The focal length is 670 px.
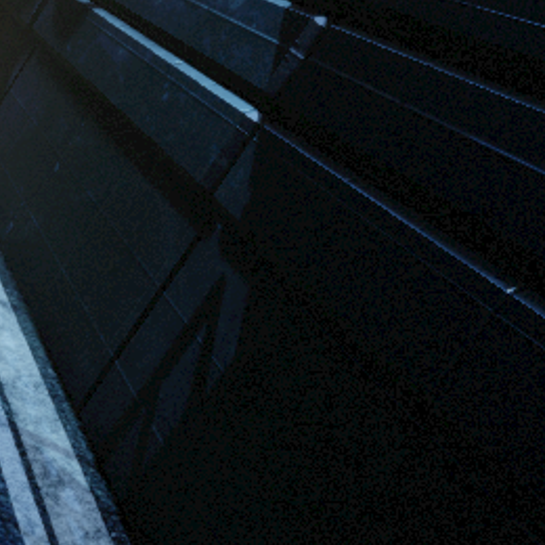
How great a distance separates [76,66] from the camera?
8.27 m

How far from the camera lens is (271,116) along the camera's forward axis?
18.6 ft

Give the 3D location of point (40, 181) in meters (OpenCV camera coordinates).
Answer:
(-2.77, -1.08, 8.28)

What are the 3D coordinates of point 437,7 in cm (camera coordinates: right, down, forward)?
(112, -177, 451)

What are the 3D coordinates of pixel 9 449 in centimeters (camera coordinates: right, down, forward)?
(-194, 133, 505)

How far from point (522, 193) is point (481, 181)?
0.93 feet

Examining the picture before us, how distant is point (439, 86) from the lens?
4239mm

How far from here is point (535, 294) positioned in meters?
3.38

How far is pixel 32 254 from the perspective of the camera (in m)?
7.72

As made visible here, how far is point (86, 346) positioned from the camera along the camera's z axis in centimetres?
628

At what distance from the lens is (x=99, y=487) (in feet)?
17.4

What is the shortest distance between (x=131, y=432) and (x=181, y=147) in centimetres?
249

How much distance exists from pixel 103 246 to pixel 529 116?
4.37 m

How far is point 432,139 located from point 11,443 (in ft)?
12.4

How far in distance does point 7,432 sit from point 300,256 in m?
2.69

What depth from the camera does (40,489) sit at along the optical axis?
16.0 ft

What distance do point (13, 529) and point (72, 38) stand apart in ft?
20.8

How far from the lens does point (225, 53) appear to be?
6108 mm
